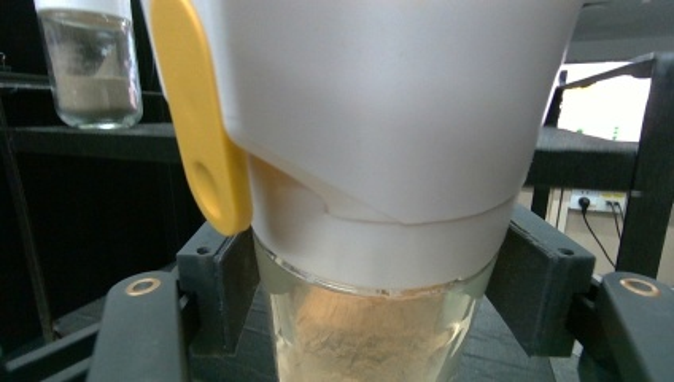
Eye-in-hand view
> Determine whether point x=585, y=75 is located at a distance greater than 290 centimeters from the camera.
nope
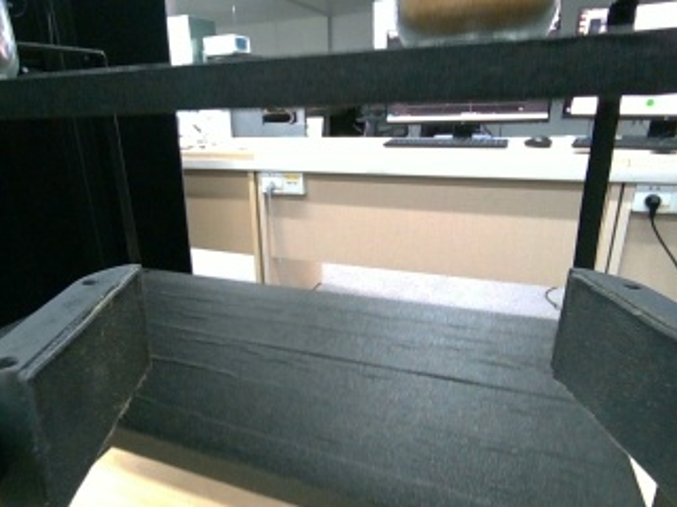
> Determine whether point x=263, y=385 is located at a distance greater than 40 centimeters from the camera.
nope
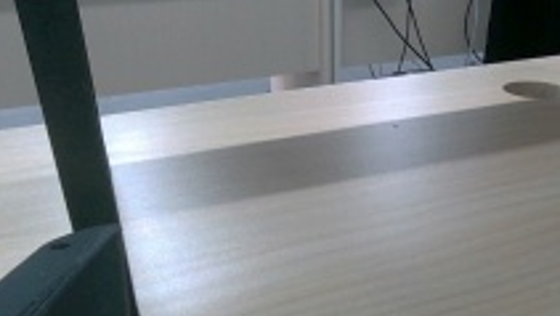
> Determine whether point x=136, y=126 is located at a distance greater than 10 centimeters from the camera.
yep
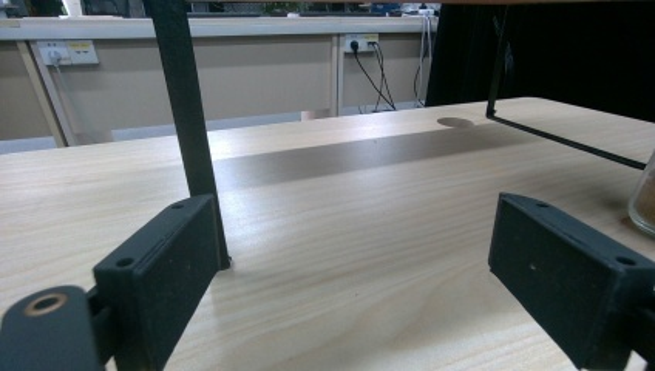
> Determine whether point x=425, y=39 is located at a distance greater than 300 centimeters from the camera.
nope
